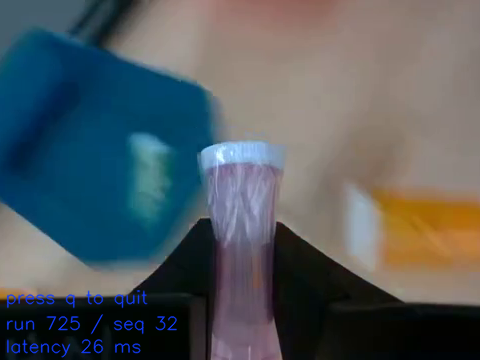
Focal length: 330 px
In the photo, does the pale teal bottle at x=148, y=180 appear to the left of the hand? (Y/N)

Y

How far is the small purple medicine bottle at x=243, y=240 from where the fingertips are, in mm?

roughly 19 millimeters

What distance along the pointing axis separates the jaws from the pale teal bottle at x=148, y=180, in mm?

148 millimeters from the fingertips.

